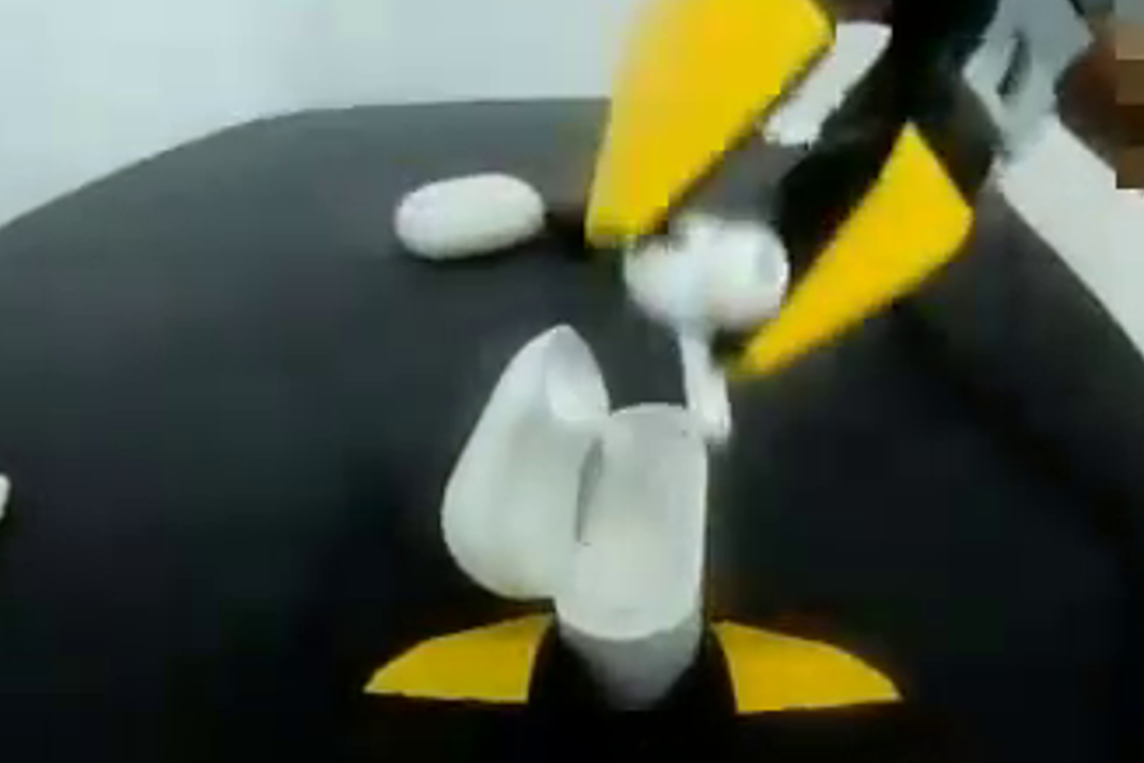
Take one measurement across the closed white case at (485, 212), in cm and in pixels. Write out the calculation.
True size ≈ 6.6 cm
Edge pixels: (393, 228), (545, 203)
Size in pixels = √((545 - 393)² + (228 - 203)²) = 154 px
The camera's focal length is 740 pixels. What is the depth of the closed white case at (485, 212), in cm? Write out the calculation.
Depth = focal length · true size / size in pixels = 740 · 6.6 / 154 = 31.7 cm
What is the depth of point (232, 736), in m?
0.099
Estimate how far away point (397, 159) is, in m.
0.485
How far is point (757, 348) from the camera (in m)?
0.102
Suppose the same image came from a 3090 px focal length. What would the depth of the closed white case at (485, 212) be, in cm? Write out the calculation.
Depth = focal length · true size / size in pixels = 3090 · 6.6 / 154 = 132.4 cm
